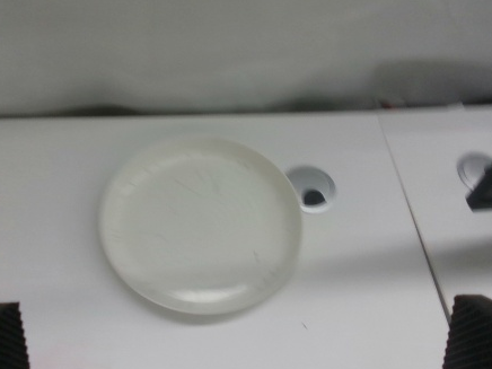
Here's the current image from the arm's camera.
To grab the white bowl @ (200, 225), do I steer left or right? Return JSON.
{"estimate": "left"}
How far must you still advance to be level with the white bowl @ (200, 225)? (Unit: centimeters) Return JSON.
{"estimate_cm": 33.6}
